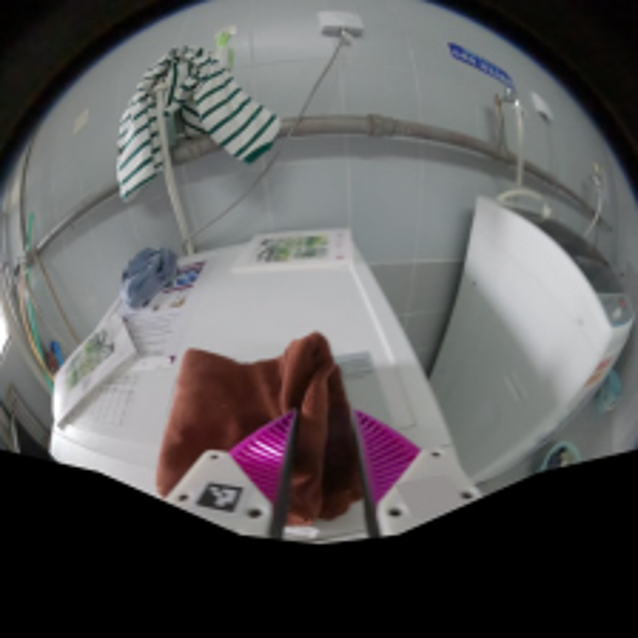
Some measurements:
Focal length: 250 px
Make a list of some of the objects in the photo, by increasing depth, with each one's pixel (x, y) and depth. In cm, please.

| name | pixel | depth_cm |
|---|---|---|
| white washing machine | [254, 314] | 36.5 |
| gray pipe | [311, 126] | 38.3 |
| blue cloth | [146, 274] | 44.8 |

